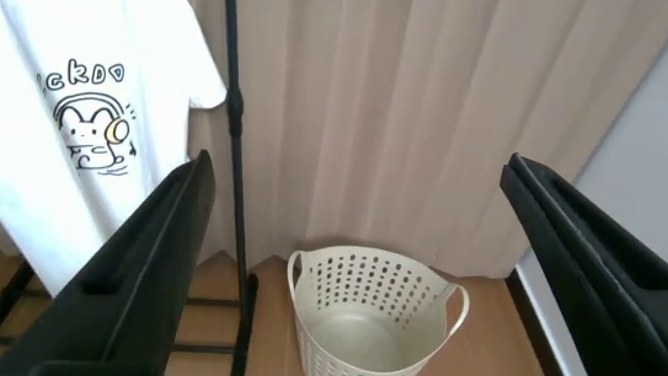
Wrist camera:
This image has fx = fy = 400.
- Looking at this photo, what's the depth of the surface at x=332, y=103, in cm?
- About 107.8 centimeters.
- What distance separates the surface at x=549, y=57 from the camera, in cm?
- About 104.4 centimeters.
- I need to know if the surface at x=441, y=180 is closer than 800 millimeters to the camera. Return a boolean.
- False
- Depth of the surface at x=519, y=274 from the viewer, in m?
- About 1.456 meters.
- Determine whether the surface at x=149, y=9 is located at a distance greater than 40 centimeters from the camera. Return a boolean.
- True
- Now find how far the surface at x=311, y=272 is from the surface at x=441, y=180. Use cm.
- About 51.2 centimeters.
